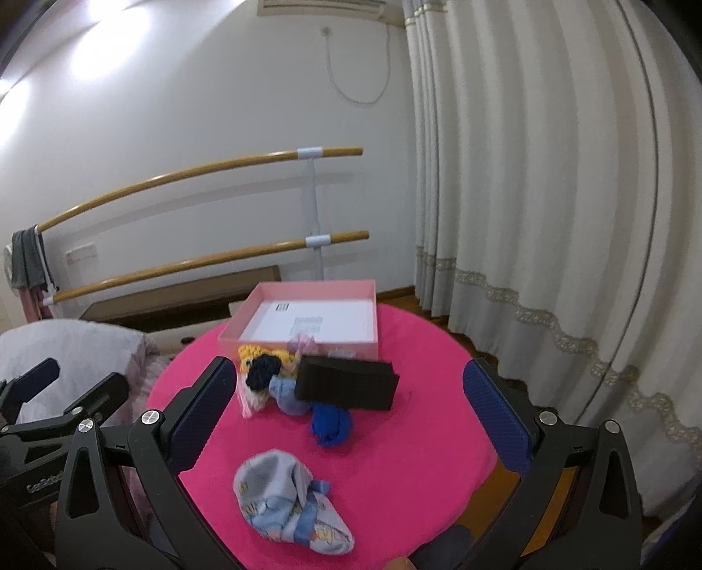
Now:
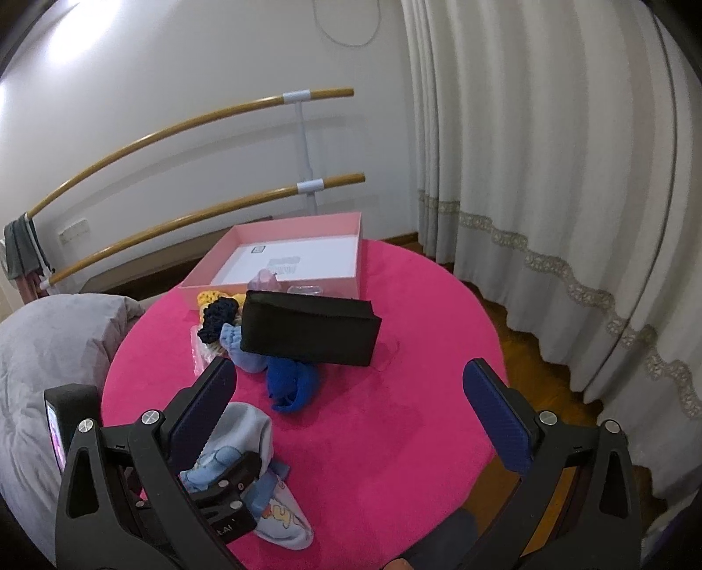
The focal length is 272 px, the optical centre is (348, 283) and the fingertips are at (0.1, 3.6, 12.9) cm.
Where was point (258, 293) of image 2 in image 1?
[310, 357]
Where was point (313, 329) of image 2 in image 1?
[352, 384]
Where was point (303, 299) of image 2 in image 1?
[343, 361]
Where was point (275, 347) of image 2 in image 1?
[321, 397]
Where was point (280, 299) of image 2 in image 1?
[328, 362]
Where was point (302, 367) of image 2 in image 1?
[343, 411]
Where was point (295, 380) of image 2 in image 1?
[337, 422]
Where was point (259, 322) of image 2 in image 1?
[310, 378]
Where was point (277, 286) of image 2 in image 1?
[315, 347]
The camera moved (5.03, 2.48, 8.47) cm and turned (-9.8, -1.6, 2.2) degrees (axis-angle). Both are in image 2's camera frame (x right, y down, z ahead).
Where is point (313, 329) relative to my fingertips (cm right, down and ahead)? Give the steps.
Same point in image 1: (352, 384)
Lens distortion: small
Without the rotation = (352, 384) rotated by (9.8, 1.6, -2.2) degrees = (362, 333)
Parallax in x = 362 - 313 = 49 px
Pixels from centre = 362 - 348 = 14 px
Depth = (focal length * move right - pixels from centre * move ahead) / parallax = (272 * 5.03 - 14 * 8.47) / 49 = (1368.16 - 118.58) / 49 = 1249.58 / 49 = 25.5 cm
Right of the camera = (x - centre x) * depth / focal length = (313 - 348) * 25.5 / 272 = -3.3 cm
Down from the camera = (y - centre y) * depth / focal length = (329 - 283) * 25.5 / 272 = 4.3 cm
From the fingertips = (right, down, depth) - fingertips = (-3.3, 4.3, 25.5) - (0.1, 3.6, 12.9) = (-3.4, 0.7, 12.6) cm
Would the fingertips close on that exact spot? no
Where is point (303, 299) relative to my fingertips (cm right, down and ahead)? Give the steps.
Same point in image 1: (343, 361)
Lens distortion: small
Without the rotation = (343, 361) rotated by (9.8, 1.6, -2.2) degrees = (353, 313)
Parallax in x = 353 - 303 = 50 px
Pixels from centre = 353 - 348 = 5 px
Depth = (focal length * move right - pixels from centre * move ahead) / parallax = (272 * 5.03 - 5 * 8.47) / 50 = (1368.16 - 42.35) / 50 = 1325.81 / 50 = 26.5 cm
Right of the camera = (x - centre x) * depth / focal length = (303 - 348) * 26.5 / 272 = -4.4 cm
Down from the camera = (y - centre y) * depth / focal length = (299 - 283) * 26.5 / 272 = 1.6 cm
From the fingertips = (right, down, depth) - fingertips = (-4.4, 1.6, 26.5) - (0.1, 3.6, 12.9) = (-4.5, -2.0, 13.6) cm
Would the fingertips close on that exact spot? no
